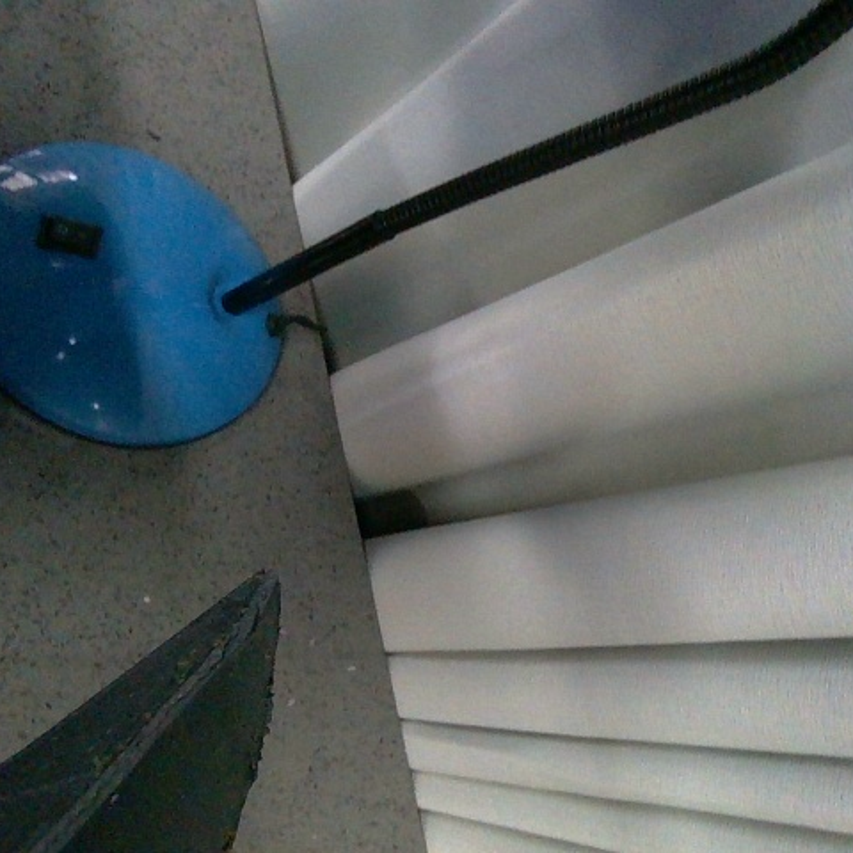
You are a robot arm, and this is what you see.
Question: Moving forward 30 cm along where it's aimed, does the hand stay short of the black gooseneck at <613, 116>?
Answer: No

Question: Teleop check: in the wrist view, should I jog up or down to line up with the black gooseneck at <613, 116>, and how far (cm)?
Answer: 4.8 cm up

